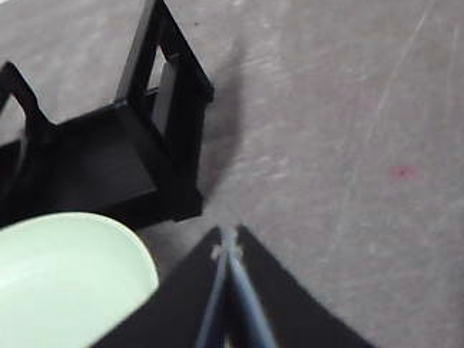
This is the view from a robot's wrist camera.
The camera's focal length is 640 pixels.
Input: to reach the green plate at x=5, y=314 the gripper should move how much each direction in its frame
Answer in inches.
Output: left by 4.2, down by 4.9 and forward by 5.8
